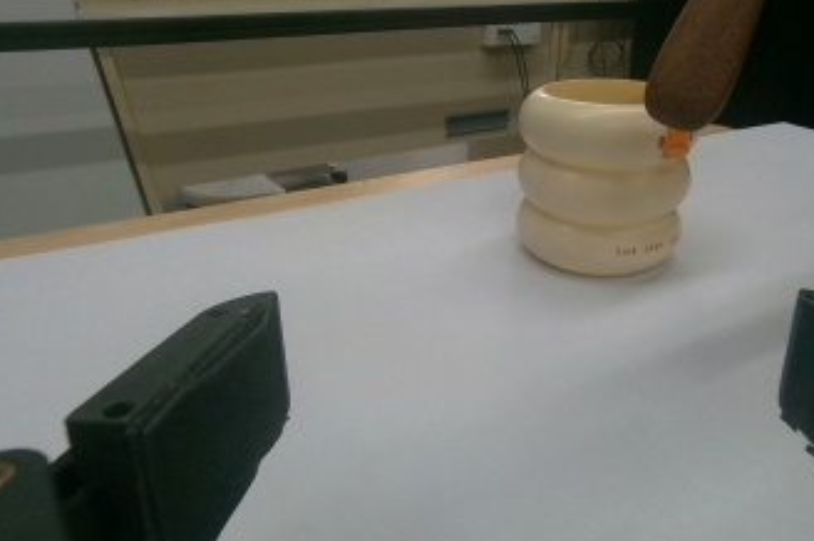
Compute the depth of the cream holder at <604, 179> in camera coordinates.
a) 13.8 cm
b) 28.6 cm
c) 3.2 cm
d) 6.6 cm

b

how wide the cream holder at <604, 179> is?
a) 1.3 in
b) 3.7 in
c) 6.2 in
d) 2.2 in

b

